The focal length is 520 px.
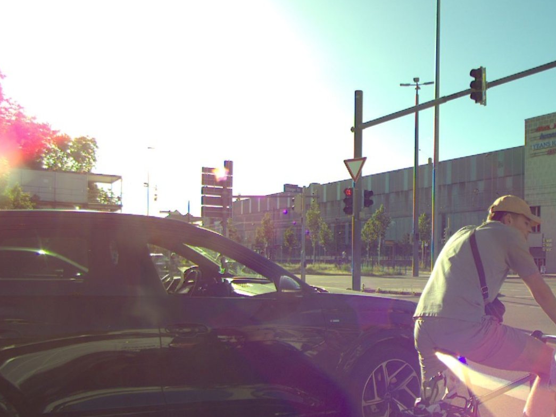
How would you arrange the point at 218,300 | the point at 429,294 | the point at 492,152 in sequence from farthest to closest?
the point at 492,152, the point at 218,300, the point at 429,294

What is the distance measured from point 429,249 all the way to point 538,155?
75.9 metres

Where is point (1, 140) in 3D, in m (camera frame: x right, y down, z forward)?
(-25.50, -5.94, 52.33)

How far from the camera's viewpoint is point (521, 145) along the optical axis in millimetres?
72195

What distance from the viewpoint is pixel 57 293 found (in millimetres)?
3003

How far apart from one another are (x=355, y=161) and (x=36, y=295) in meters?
13.9

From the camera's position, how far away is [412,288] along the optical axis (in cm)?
253

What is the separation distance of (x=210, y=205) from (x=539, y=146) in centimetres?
5435

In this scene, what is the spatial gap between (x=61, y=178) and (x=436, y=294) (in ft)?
161

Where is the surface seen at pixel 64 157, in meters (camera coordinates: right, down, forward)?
(-28.28, -6.35, 74.31)

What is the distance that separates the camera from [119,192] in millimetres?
49430

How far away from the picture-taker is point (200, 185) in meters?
33.4

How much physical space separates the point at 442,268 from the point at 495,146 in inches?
3171

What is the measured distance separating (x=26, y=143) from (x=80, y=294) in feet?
230

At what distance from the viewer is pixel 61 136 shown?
2621 inches

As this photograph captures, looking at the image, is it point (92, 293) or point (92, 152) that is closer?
point (92, 293)

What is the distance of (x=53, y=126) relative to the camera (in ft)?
225

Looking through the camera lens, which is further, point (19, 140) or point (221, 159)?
point (19, 140)

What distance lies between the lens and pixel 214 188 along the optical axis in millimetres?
33623

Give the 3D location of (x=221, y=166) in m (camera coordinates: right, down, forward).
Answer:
(-3.48, -2.51, 34.09)

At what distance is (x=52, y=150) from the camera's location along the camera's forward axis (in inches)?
2871

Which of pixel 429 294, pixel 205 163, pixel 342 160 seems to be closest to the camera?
pixel 429 294

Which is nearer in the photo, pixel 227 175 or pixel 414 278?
pixel 414 278
